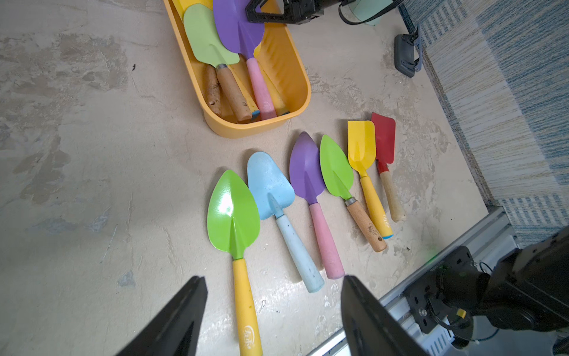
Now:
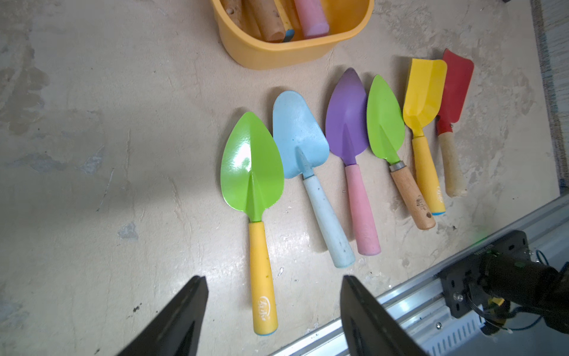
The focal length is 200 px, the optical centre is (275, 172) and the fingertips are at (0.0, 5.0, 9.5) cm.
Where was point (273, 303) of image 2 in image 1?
[256, 332]
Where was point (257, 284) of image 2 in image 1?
[242, 315]
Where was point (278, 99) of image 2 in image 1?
[251, 158]
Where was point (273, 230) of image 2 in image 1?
[254, 266]
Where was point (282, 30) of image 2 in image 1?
[250, 113]
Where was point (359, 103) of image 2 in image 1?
[313, 155]
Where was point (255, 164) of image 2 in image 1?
[235, 210]
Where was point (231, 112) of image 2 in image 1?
[215, 170]
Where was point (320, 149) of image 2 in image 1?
[287, 193]
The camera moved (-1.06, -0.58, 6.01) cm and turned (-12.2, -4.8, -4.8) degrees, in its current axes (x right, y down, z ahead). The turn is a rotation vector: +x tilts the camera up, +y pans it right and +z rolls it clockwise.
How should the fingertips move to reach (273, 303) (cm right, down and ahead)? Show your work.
In image 1: (256, 332)
Lens distortion: small
Corrected for the turn = (256, 332) rotated by (12.2, 4.8, 4.8) degrees = (264, 270)
Disparity in y = 270 - 303 = -33 px
Pixels from centre = 270 - 172 = 98 px
Depth = (focal length × move down - pixels from centre × move ahead) / disparity = (200 × (-0.58) - 98 × 6.01) / (-33) = (-116 - 588.98) / (-33) = -704.98 / (-33) = 21.4 cm
Right of the camera ≈ -0.2 cm
Down from the camera ≈ 13.1 cm
From the fingertips = (right, down, depth) - fingertips = (-0.2, 13.1, 21.4) - (0.0, 5.0, 9.5) = (-0.2, 8.1, 11.9) cm
If I closed now, would that point be between the fingertips? no
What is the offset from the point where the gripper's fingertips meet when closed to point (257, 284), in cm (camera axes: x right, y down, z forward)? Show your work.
In image 1: (242, 315)
Lens distortion: small
Corrected for the turn = (242, 315) rotated by (12.2, 4.8, 4.8) degrees = (253, 255)
Disparity in y = 255 - 284 = -29 px
Pixels from centre = 255 - 172 = 83 px
Depth = (focal length × move down - pixels from centre × move ahead) / disparity = (200 × (-0.58) - 83 × 6.01) / (-29) = (-116 - 498.83) / (-29) = -614.83 / (-29) = 21.2 cm
Right of the camera ≈ -1.8 cm
Down from the camera ≈ 11.1 cm
From the fingertips = (right, down, depth) - fingertips = (-1.8, 11.1, 21.2) - (0.0, 5.0, 9.5) = (-1.8, 6.1, 11.7) cm
If I closed now, would that point be between the fingertips? no
